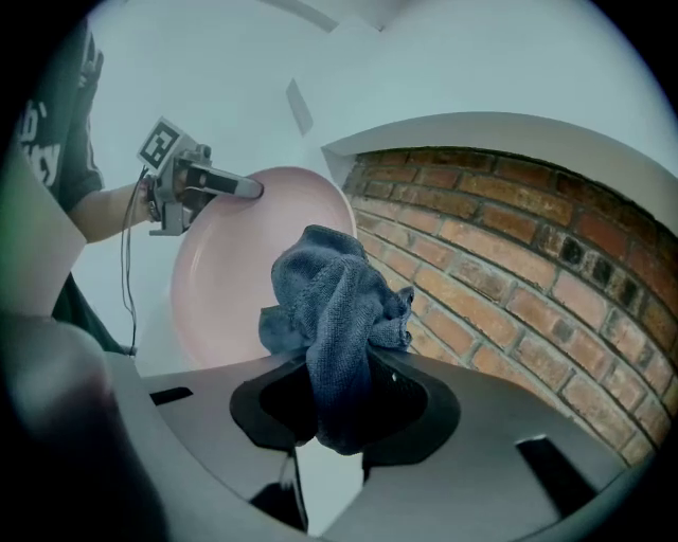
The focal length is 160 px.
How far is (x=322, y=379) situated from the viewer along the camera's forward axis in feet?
0.248

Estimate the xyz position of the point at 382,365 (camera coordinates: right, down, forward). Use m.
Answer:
(0.021, 0.050, 0.076)

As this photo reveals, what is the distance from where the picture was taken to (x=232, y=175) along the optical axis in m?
0.166

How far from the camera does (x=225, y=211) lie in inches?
7.75

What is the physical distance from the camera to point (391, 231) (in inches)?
16.69

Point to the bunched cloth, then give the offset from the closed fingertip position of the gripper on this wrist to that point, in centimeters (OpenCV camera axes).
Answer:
(333, 301), offset (0.1, -3.4, -1.1)

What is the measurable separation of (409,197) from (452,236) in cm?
16.2

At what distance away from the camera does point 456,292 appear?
27.8cm

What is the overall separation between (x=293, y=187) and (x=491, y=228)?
0.345 metres

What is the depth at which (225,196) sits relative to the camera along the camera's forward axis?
186 mm

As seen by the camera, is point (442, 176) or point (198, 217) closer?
point (198, 217)

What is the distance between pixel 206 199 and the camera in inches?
7.08

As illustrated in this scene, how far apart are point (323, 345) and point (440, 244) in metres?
0.334

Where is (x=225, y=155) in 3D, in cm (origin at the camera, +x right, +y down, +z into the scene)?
(-48.2, -46.7, 48.5)

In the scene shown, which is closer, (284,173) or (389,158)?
(284,173)

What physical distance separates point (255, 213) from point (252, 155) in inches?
22.29

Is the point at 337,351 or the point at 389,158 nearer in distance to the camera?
the point at 337,351

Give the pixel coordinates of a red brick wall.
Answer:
[510,254]

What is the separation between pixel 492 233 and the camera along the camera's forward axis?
232 mm
